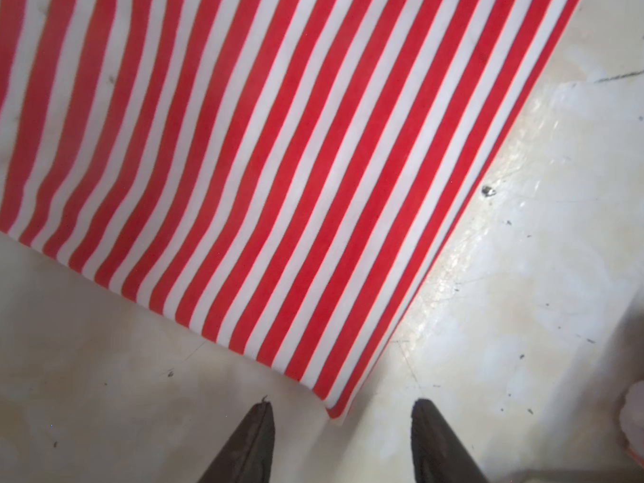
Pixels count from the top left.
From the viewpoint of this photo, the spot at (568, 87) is 107 mm away.
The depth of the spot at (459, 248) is 114 mm.
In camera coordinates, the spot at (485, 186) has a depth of 111 mm.
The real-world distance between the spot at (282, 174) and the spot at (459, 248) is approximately 67 mm.
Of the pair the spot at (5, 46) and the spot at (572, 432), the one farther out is the spot at (572, 432).
